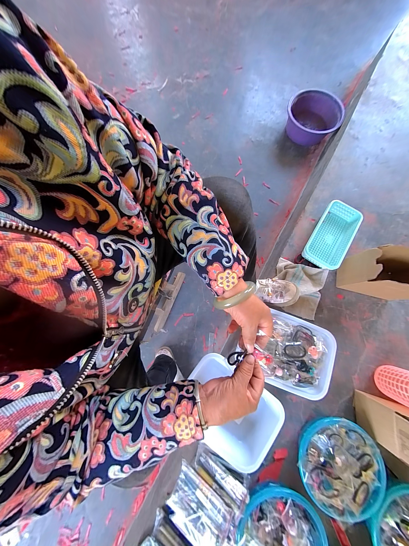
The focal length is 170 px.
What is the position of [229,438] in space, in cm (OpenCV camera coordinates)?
(8.0, 52.1, 54.0)

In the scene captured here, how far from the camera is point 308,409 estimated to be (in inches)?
22.47

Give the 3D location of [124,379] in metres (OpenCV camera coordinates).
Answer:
(-0.175, 0.232, 0.375)

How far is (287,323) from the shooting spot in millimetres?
558

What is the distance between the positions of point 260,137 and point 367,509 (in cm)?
150.0

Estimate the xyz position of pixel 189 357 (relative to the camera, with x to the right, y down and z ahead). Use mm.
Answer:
(-68, 381, 777)

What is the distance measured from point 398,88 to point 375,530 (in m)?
1.669

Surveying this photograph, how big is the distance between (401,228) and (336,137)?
0.553 metres

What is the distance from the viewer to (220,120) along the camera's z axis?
3.247ft

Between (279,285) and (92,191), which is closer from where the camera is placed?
(92,191)

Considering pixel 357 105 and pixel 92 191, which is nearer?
pixel 92 191

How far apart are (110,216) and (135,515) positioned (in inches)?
44.26

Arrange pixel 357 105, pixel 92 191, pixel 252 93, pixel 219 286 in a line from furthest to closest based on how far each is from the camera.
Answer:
1. pixel 252 93
2. pixel 357 105
3. pixel 219 286
4. pixel 92 191

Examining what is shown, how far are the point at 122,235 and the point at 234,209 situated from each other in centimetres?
19.4

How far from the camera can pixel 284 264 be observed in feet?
2.151

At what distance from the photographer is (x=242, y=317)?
259 mm

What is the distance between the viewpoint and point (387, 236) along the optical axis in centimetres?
68.4

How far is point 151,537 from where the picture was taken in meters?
0.474

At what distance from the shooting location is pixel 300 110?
93.2 centimetres

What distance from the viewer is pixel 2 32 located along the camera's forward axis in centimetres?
9.6

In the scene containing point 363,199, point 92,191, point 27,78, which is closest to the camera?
point 27,78

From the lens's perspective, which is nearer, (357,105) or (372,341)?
(372,341)

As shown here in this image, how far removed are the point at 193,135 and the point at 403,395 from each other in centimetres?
143.1
